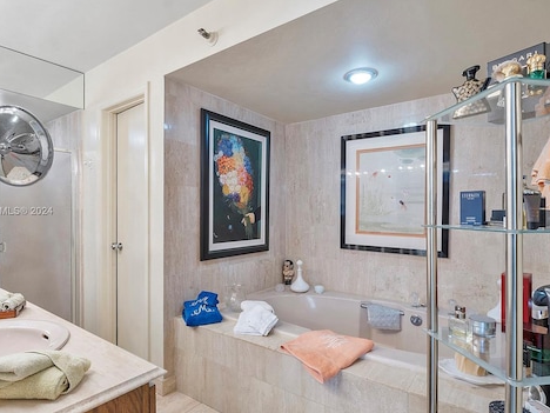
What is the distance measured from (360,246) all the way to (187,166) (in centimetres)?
160

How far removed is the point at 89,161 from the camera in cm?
272

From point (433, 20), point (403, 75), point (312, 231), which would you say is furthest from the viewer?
point (312, 231)

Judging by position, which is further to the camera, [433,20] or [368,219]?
[368,219]

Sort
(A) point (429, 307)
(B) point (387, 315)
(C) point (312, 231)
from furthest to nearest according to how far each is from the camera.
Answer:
(C) point (312, 231)
(B) point (387, 315)
(A) point (429, 307)

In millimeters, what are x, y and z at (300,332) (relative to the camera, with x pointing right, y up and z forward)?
(156, -768, 1910)

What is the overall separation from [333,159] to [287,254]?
1055 mm

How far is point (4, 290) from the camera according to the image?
1711 millimetres

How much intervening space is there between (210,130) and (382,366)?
1940 mm

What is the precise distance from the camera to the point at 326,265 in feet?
9.79

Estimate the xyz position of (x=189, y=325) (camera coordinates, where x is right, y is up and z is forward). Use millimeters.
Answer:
(-563, -791, 2093)

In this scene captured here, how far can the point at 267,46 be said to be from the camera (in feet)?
5.75

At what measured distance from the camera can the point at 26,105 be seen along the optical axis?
2.20 meters

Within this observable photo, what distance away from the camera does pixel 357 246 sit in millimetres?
2784

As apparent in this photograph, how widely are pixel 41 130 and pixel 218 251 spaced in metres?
1.48

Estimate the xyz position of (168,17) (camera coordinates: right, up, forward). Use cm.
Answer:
(-67, 120, 204)

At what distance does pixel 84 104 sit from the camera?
279 cm

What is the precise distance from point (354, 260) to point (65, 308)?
2.50 m

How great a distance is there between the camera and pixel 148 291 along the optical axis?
7.41 ft

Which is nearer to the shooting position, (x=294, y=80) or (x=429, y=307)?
(x=429, y=307)

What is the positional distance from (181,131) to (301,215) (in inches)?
56.1

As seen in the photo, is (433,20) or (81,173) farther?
(81,173)

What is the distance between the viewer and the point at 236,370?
6.19 feet
